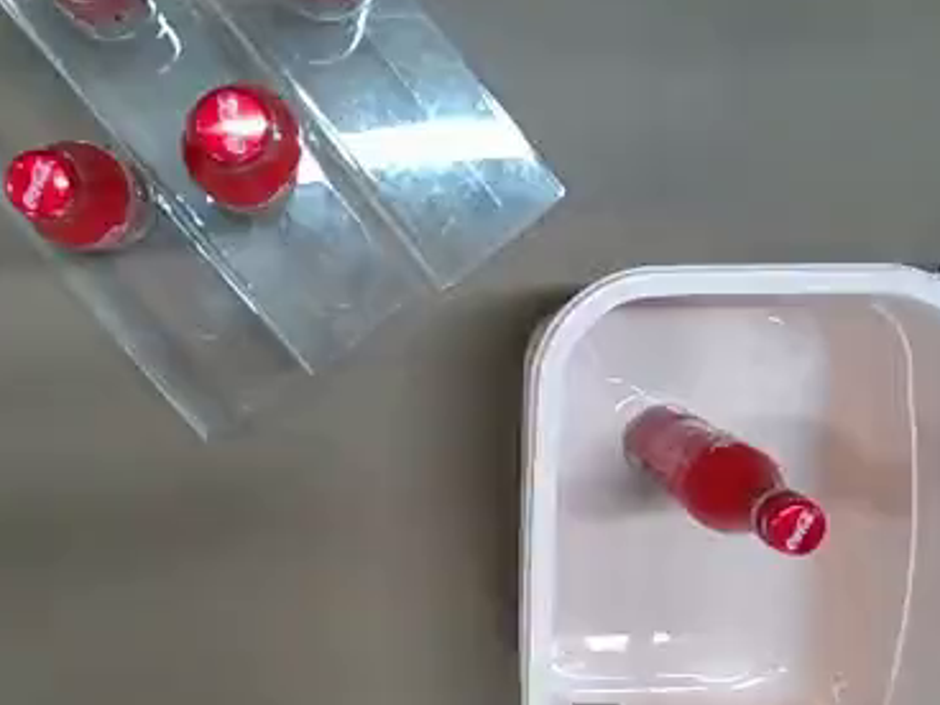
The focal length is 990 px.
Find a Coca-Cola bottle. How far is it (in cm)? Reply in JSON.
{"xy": [729, 481], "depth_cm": 51.4}
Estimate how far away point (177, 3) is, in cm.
58.1
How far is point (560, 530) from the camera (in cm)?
65.2
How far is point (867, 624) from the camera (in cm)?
60.9
